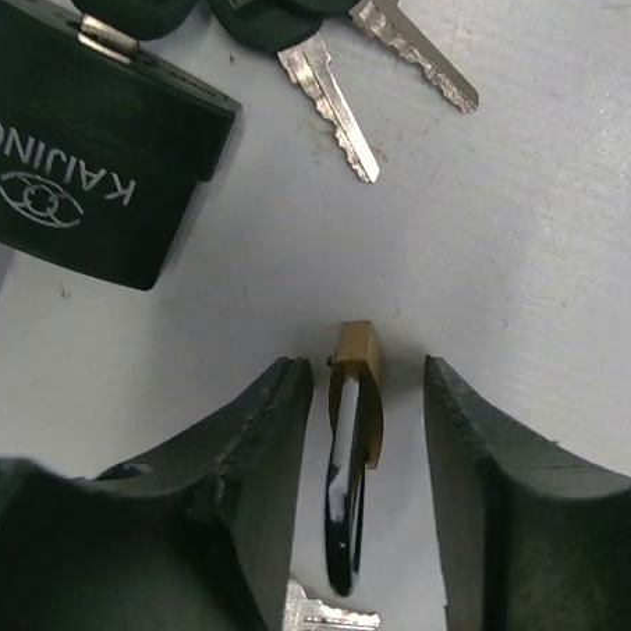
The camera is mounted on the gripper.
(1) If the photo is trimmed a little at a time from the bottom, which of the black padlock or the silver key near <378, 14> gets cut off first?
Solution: the black padlock
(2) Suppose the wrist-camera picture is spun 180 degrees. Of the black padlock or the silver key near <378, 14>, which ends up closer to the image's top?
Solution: the black padlock
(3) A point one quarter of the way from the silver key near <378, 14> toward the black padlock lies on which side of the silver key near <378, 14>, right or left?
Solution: left
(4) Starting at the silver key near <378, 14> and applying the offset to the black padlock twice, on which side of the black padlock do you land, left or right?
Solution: left
